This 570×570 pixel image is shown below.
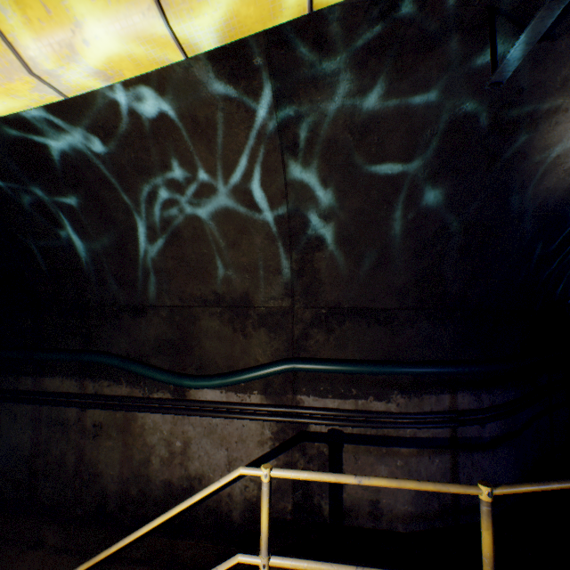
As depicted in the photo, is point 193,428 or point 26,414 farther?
point 26,414

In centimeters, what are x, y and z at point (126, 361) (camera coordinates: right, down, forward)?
(-184, 88, 330)

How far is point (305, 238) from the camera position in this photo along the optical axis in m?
2.84

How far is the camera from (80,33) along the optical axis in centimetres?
90

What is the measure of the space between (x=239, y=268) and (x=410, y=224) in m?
1.75

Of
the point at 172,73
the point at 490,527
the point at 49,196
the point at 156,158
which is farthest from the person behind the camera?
the point at 49,196

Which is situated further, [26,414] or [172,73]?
[26,414]

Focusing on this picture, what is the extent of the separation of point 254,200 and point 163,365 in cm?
219

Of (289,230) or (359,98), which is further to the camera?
(289,230)

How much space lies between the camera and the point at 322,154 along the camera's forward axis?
91.7 inches

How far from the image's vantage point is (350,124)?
2129mm

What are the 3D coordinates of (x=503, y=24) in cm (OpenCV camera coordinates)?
(122, -145, 159)

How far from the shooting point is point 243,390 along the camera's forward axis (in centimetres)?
321

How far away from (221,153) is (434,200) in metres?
1.90

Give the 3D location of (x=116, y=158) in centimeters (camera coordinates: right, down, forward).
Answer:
(-150, -112, 253)

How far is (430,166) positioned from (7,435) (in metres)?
5.64

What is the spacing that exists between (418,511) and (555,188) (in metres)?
3.40

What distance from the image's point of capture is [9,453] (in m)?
3.57

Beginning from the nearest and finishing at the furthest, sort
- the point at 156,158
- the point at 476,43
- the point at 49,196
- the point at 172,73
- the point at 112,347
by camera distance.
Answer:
the point at 476,43 < the point at 172,73 < the point at 156,158 < the point at 49,196 < the point at 112,347

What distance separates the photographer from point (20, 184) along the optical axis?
283 cm

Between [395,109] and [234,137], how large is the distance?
4.01 feet

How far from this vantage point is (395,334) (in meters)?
2.98

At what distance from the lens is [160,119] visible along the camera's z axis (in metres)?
2.21
